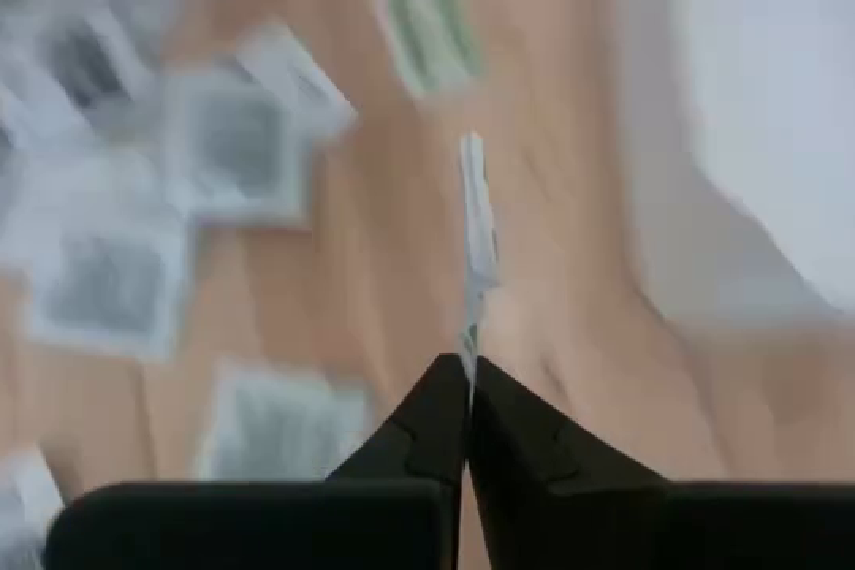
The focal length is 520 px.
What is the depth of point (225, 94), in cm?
20.7
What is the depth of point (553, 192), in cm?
20.4
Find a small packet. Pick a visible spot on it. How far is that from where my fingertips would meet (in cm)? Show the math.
Where the fingertips would meet: at (476, 372), depth ≈ 10.9 cm
Small packet: at (235, 149), depth ≈ 20.2 cm
Ahead = object depth - fingertip depth = 20.2 - 10.9 = 9.3 cm
Right of the fingertips ≈ -8.5 cm
Down from the fingertips ≈ -7.1 cm
Distance = sqrt(ahead^2 + right^2 + down^2) = sqrt(9.3^2 + (-8.5)^2 + (-7.1)^2) = 14.5 cm
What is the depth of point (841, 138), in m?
0.211
